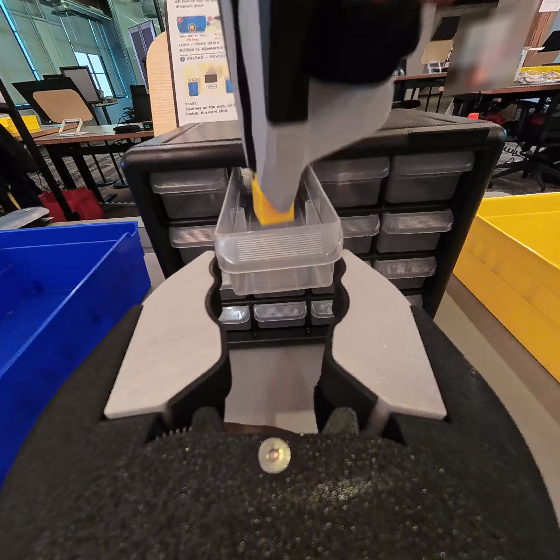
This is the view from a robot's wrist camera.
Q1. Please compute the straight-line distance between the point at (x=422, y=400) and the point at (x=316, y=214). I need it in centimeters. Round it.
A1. 10cm

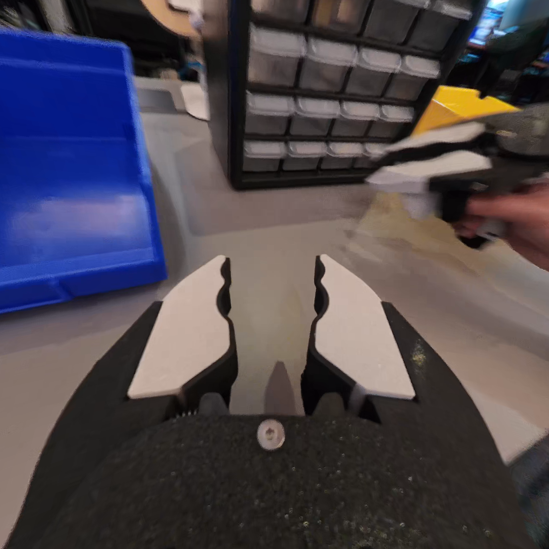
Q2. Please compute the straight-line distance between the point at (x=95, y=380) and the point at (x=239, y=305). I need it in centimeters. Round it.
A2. 15cm

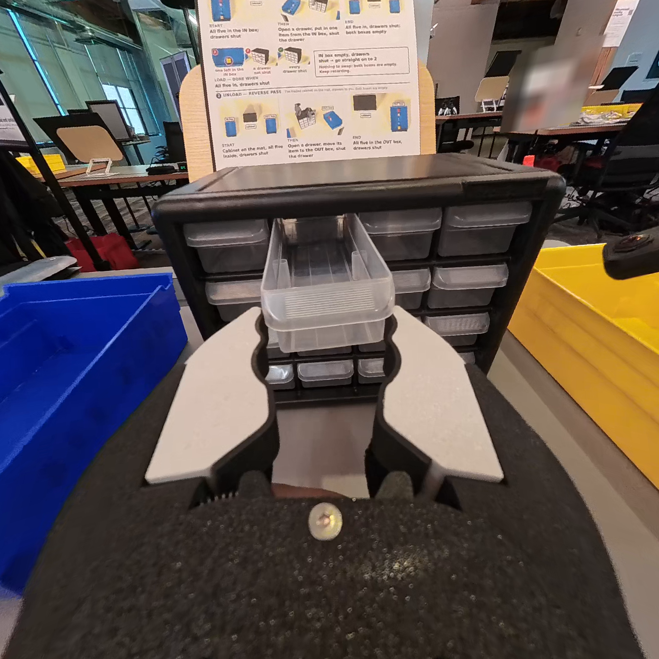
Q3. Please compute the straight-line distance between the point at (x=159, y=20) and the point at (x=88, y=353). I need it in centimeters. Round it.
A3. 741cm

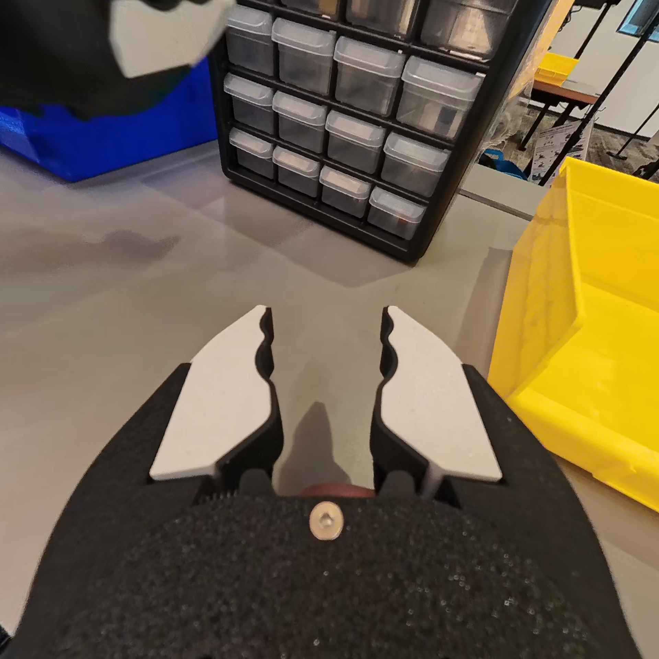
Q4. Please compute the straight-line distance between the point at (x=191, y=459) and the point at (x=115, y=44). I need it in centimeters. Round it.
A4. 19cm

